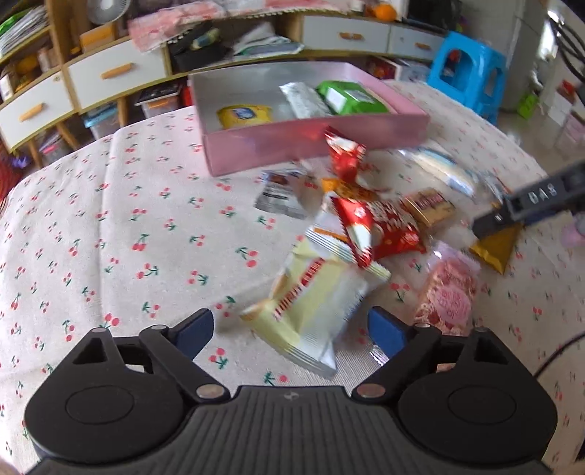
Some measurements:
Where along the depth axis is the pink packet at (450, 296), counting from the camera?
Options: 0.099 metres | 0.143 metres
0.143 metres

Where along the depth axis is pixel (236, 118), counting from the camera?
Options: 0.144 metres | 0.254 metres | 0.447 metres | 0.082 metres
0.254 metres

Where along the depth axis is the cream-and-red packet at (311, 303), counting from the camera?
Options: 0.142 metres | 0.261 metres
0.142 metres

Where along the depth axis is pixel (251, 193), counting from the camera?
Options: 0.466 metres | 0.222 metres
0.222 metres

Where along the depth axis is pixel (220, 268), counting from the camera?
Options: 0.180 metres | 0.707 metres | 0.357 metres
0.180 metres

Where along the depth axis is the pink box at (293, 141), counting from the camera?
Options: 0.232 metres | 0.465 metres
0.232 metres

